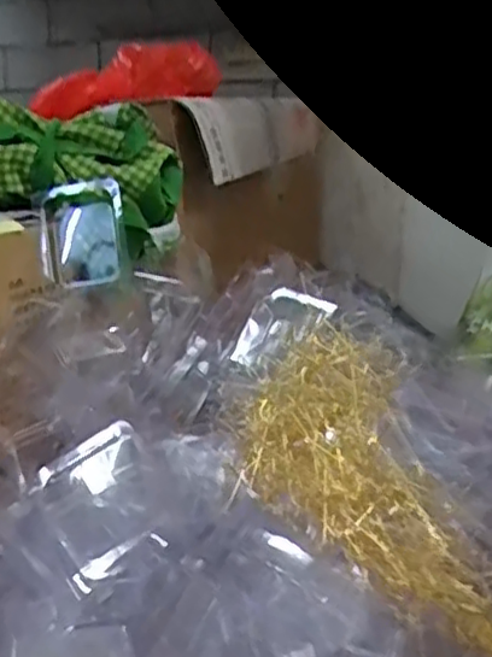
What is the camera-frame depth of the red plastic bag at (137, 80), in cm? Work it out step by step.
Opposite edges: (30, 101), (220, 69)
True size across the view ≈ 19.4 cm
Apparent size = √((220 − 30)² + (101 − 69)²) = 193 px
Focal length ≈ 780 px
Depth = focal length × true size / apparent size = 780 × 19.4 / 193 = 78.4 cm
